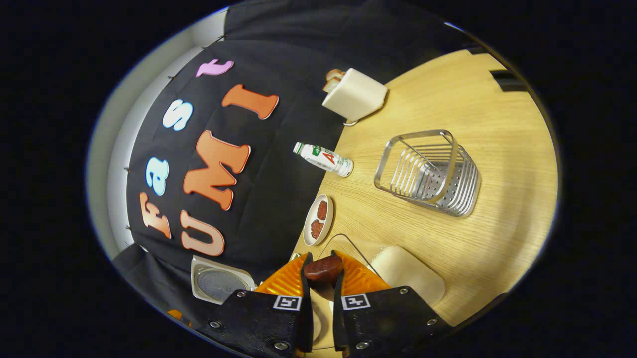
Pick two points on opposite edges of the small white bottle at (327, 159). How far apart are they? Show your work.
Actual span ≈ 18.3 cm
Edges: (294, 146), (352, 170)
Span in pixels = √((352 − 294)² + (170 − 146)²) = 63 px
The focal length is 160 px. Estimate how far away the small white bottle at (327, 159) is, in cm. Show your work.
Depth = focal length × actual span / span in pixels = 160 × 18.3 / 63 = 46.5 cm
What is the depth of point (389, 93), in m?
0.378
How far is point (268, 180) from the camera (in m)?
0.748
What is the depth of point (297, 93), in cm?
70.7
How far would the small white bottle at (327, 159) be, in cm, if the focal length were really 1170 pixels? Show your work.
Depth = focal length × actual span / span in pixels = 1170 × 18.3 / 63 = 339.9 cm
